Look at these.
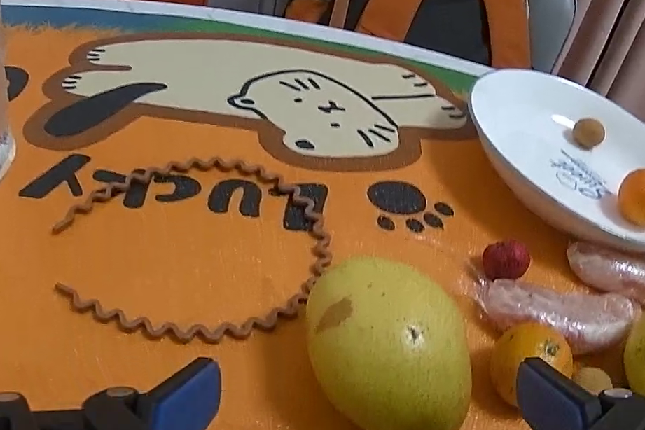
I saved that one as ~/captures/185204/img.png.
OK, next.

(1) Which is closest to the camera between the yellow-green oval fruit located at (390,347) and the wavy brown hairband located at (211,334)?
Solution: the yellow-green oval fruit
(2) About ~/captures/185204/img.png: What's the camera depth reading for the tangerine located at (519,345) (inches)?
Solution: approximately 8.8 inches
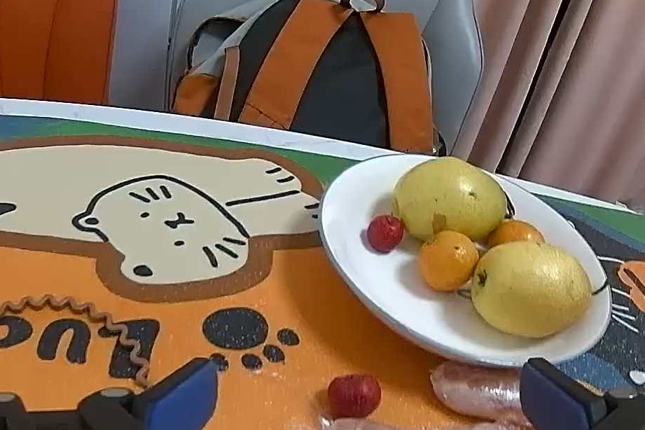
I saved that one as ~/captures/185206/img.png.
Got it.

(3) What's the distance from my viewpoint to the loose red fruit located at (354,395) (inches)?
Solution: approximately 9.7 inches
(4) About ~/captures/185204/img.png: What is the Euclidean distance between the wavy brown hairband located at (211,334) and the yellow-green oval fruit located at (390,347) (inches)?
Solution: approximately 3.5 inches
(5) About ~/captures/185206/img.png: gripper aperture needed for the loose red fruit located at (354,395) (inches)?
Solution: approximately 1.1 inches
